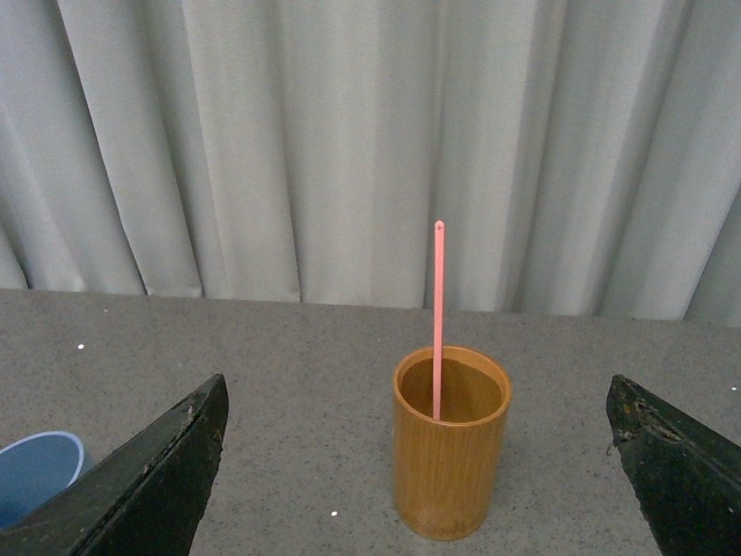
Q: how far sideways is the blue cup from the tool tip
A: Best guess: 0.226 meters left.
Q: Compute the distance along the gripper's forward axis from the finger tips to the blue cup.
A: Still 0.127 meters.
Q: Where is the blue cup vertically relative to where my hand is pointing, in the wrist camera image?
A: The blue cup is 0.186 meters down.
